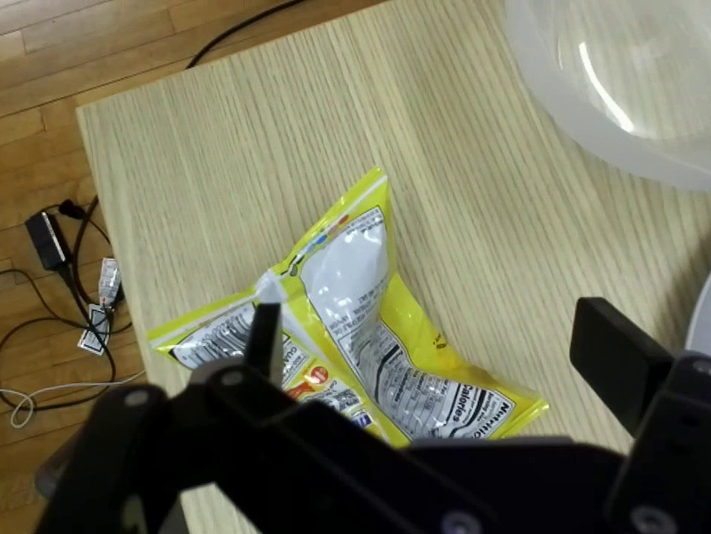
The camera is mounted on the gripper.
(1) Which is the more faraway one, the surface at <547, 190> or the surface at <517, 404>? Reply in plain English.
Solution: Checking the surface at <547, 190> against the surface at <517, 404>, the farther from the camera turns out to be the surface at <547, 190>.
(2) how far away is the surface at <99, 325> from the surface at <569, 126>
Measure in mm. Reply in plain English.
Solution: The distance from the surface at <569, 126> to the surface at <99, 325> is 898 mm.
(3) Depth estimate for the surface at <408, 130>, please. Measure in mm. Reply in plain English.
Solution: The surface at <408, 130> lies at roughly 310 mm from the camera.
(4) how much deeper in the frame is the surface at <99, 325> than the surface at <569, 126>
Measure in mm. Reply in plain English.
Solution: The camera's distance to the surface at <99, 325> is greater than its distance to the surface at <569, 126> by 682 mm.
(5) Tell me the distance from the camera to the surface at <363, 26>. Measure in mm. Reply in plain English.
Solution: The range from the camera to the surface at <363, 26> is 317 mm.
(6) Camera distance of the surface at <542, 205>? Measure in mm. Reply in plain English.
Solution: The camera sees the surface at <542, 205> at a depth of 304 mm.
